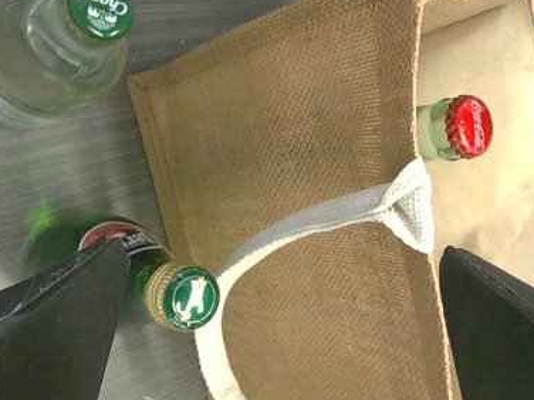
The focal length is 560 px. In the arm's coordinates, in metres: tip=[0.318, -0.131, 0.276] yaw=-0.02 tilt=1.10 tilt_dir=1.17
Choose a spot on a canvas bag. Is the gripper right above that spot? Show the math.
Canvas bag: at (279, 121)
Where the gripper would land: (46, 240)
Error right in the picture ~ 0.078 m
Error up in the picture ~ 0.064 m
Picture right, in the arm's axes = (cos(yaw), sin(yaw)) = (cos(-0.02), sin(-0.02)) = (1.000, -0.020)
Picture up, in the arm's axes = (-sin(yaw), cos(yaw)) = (0.020, 1.000)
Move = error right * picture right + error up * picture up = 0.078 * (1.000, -0.020) + 0.064 * (0.020, 1.000) = (0.079, 0.062) m
Goal = tip + move = (0.318, -0.131) + (0.079, 0.062) = (0.397, -0.069) m
Distance to move = sqrt(0.079**2 + 0.062**2) = 0.100 m
Lined up (within 0.02 m)? 0.100 >= 0.02, so no
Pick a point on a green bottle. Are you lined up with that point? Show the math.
Green bottle: at (181, 295)
Where the gripper would land: (46, 240)
Error right in the picture ~ 0.009 m
Error up in the picture ~ -0.020 m
Picture right, in the arm's axes = (cos(yaw), sin(yaw)) = (cos(-0.02), sin(-0.02)) = (1.000, -0.020)
Picture up, in the arm's axes = (-sin(yaw), cos(yaw)) = (0.020, 1.000)
Move = error right * picture right + error up * picture up = 0.009 * (1.000, -0.020) + (-0.020) * (0.020, 1.000) = (0.009, -0.020) m
Goal = tip + move = (0.318, -0.131) + (0.009, -0.020) = (0.327, -0.151) m
Distance to move = sqrt(0.009**2 + (-0.020)**2) = 0.022 m
Lined up (within 0.02 m)? 0.022 >= 0.02, so no
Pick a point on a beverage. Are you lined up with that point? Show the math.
Beverage: at (48, 54)
Where the gripper would land: (46, 240)
Error right in the picture ~ -0.034 m
Error up in the picture ~ 0.081 m
Picture right, in the arm's axes = (cos(yaw), sin(yaw)) = (cos(-0.02), sin(-0.02)) = (1.000, -0.020)
Picture up, in the arm's axes = (-sin(yaw), cos(yaw)) = (0.020, 1.000)
Move = error right * picture right + error up * picture up = -0.034 * (1.000, -0.020) + 0.081 * (0.020, 1.000) = (-0.032, 0.082) m
Goal = tip + move = (0.318, -0.131) + (-0.032, 0.082) = (0.286, -0.049) m
Distance to move = sqrt((-0.032)**2 + 0.082**2) = 0.088 m
Lined up (within 0.02 m)? 0.088 >= 0.02, so no
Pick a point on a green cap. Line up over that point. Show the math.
Green cap: at (101, 12)
Where the gripper would land: (46, 240)
Error right in the picture ~ -0.022 m, after correcting for the viewing angle (in raw pixels, the point is right of the landing spot)
Error up in the picture ~ 0.092 m
Picture right, in the arm's axes = (cos(yaw), sin(yaw)) = (cos(-0.02), sin(-0.02)) = (1.000, -0.020)
Picture up, in the arm's axes = (-sin(yaw), cos(yaw)) = (0.020, 1.000)
Move = error right * picture right + error up * picture up = -0.022 * (1.000, -0.020) + 0.092 * (0.020, 1.000) = (-0.020, 0.092) m
Goal = tip + move = (0.318, -0.131) + (-0.020, 0.092) = (0.298, -0.039) m
Distance to move = sqrt((-0.020)**2 + 0.092**2) = 0.094 m
Already lined up (within 0.02 m)? 0.094 >= 0.02, so no
